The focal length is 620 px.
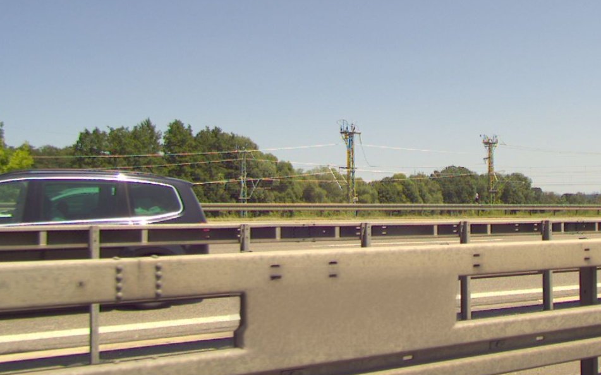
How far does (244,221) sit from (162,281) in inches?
119

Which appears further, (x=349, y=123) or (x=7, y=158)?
(x=349, y=123)

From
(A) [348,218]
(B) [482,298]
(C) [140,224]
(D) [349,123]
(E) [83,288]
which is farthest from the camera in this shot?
(D) [349,123]

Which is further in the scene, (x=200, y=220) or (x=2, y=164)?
(x=2, y=164)

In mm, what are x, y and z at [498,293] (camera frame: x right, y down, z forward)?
(2936, 1506, 8970)

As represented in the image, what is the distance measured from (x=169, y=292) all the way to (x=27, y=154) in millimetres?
29355

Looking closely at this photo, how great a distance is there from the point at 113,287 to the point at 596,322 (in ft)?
10.0

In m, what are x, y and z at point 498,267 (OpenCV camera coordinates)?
(1.26, 0.49, 3.86)

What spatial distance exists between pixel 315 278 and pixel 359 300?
3306 mm

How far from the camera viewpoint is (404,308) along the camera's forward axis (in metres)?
7.77

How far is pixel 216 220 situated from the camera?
595 centimetres

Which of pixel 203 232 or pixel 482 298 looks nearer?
pixel 203 232

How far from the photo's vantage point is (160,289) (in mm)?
2926

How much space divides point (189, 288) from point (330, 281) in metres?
0.75

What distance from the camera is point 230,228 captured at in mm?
5914

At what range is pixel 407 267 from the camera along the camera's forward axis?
3.53 m

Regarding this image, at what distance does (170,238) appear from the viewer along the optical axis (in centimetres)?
567

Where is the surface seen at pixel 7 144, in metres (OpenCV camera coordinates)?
(-13.21, -1.88, 29.56)

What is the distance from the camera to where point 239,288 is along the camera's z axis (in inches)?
124

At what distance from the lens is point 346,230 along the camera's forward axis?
21.9ft

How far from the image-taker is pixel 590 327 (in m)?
3.99

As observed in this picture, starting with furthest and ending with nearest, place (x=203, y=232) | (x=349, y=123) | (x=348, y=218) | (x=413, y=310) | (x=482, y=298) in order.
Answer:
(x=349, y=123) → (x=482, y=298) → (x=413, y=310) → (x=348, y=218) → (x=203, y=232)

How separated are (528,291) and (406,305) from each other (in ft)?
7.40
